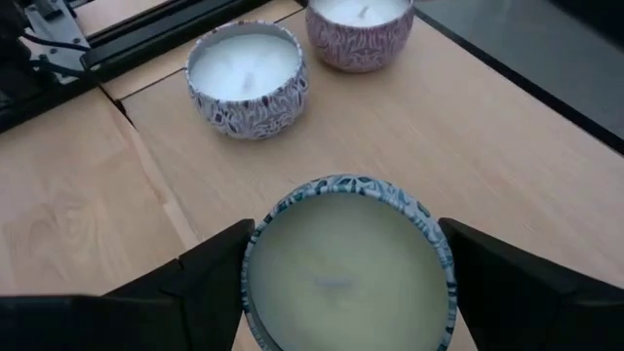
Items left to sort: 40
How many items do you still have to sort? 40 items.
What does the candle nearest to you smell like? I can't tell its scent from a photo.
which of pixel (573,54) and the blue-patterned candle tin seen at (347,258) does the camera see from farther away pixel (573,54)
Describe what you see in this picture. A candle in a patterned tin sits between my black gripper fingers, with two more patterned candle tins behind it on a light wooden surface.
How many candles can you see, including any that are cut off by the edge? There are three candles in view.
